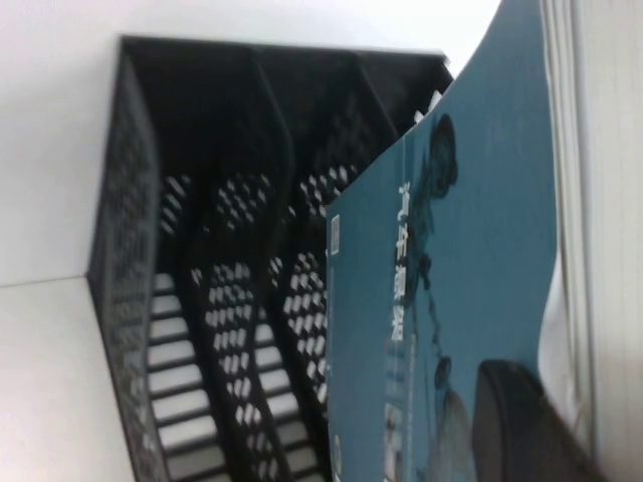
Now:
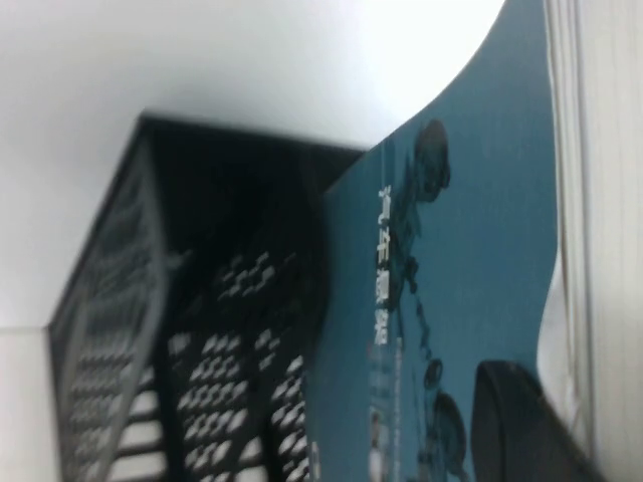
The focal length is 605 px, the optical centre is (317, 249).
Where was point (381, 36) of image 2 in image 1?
out of view
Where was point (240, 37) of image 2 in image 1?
out of view
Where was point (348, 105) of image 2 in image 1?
[296, 18]
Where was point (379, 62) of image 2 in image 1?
out of view
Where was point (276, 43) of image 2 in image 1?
out of view
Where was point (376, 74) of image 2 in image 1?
out of view
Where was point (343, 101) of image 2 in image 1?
[291, 15]
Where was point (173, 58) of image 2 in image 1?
out of view
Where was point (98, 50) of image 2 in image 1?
out of view
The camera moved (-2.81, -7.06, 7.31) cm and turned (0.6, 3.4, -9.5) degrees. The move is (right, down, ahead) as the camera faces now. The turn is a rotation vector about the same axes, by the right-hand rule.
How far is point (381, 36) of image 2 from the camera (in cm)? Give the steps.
Match in image 1: out of view, so can't triangulate
Depth ≈ 27.8 cm
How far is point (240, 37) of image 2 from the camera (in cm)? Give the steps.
Match in image 1: out of view, so can't triangulate
Depth ≈ 25.9 cm
